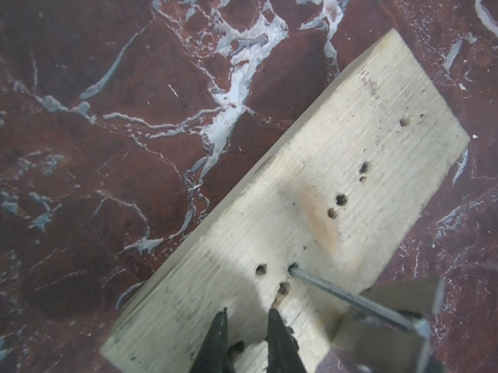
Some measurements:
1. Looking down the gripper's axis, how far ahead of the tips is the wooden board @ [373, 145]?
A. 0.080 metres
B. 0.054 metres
B. 0.054 metres
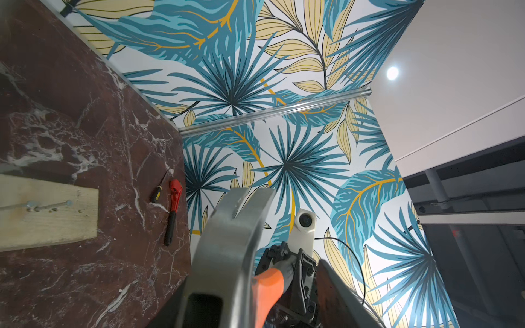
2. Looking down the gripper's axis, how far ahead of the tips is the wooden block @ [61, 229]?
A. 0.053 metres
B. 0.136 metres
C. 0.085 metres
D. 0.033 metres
B. 0.136 metres
